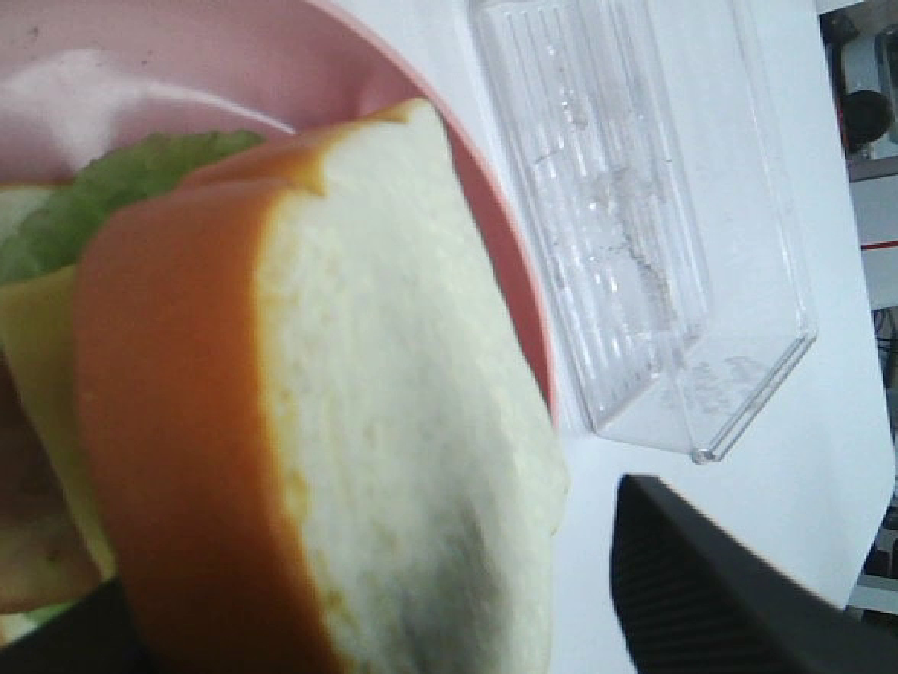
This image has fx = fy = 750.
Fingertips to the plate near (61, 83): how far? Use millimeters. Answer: I estimate 121 mm.
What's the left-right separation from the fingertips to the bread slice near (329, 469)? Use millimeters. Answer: It's 11 mm to the left.
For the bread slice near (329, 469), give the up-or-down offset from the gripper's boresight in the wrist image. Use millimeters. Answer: 34 mm up in the wrist view.
